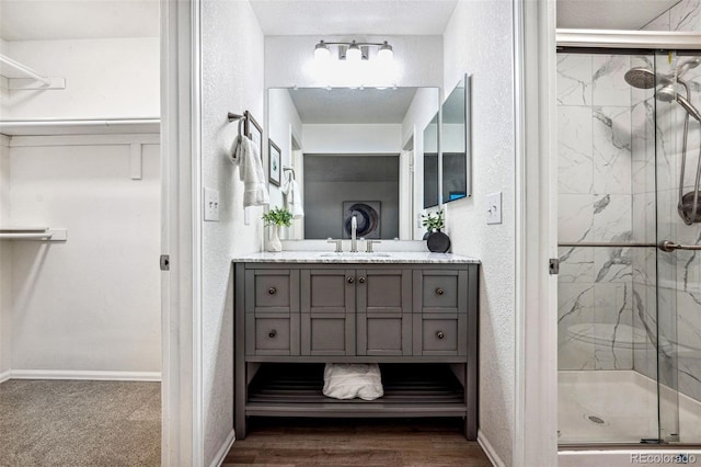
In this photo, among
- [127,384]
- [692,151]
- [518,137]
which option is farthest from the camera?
[127,384]

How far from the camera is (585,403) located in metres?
1.88

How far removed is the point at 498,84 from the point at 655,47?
1029 millimetres

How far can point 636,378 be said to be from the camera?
6.50 feet

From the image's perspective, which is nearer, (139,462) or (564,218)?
(139,462)

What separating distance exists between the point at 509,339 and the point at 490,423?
47 cm

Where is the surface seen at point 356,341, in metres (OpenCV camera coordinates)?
(0.03, 0.53, 1.70)

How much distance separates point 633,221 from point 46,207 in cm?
385

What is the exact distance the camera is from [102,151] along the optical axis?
2.39 m

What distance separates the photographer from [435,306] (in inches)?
66.8

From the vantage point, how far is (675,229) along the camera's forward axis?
1.89 metres

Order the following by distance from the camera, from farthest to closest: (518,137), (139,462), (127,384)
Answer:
(127,384)
(139,462)
(518,137)

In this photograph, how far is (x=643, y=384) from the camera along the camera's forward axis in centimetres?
194

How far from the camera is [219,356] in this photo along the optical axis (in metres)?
1.54

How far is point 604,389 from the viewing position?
6.62 ft

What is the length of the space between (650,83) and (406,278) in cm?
180

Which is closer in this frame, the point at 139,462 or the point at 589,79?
the point at 139,462

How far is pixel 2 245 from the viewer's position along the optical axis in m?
2.37

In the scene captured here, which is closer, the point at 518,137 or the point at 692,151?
the point at 518,137

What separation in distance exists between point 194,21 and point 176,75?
0.22 m

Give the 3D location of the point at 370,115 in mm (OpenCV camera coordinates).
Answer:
(142, -827, 2410)

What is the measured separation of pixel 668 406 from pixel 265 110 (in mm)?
2898

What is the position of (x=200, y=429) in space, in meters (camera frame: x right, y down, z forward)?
(-0.58, 0.76, 1.33)
